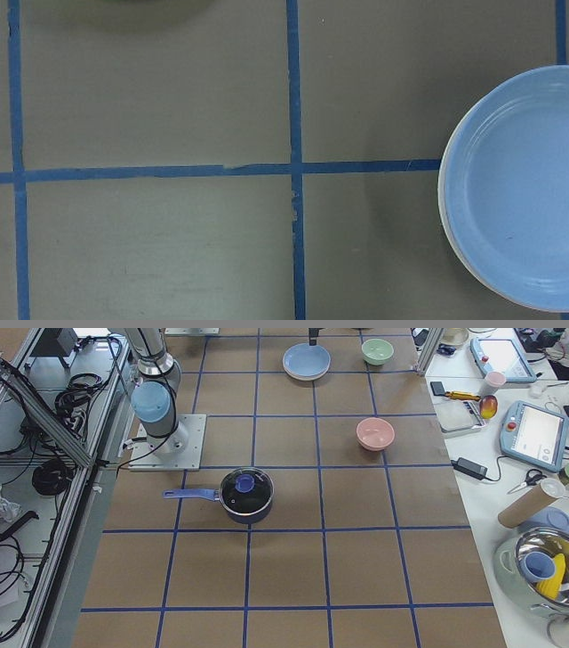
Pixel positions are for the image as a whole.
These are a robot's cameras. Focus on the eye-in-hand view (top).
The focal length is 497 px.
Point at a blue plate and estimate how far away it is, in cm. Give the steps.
Pixel: (542, 187)
Endpoints: (535, 68), (535, 308)
Apparent size = 308 − 68 = 240 px
Real size ≈ 20.0 cm
Depth = focal length × real size ÷ apparent size = 497 × 20.0 ÷ 240 = 41.4 cm
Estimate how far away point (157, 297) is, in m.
0.441
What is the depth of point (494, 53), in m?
0.448
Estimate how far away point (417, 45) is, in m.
0.446
